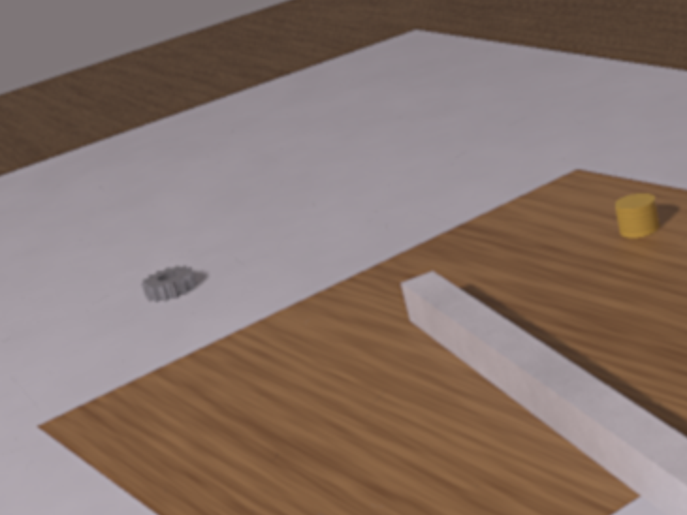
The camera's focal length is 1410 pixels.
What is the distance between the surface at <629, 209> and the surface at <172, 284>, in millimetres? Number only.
263
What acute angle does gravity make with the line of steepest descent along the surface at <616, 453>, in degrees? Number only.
0
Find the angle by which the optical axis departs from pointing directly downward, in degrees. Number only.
70
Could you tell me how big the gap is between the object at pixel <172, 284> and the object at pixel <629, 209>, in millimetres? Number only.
247
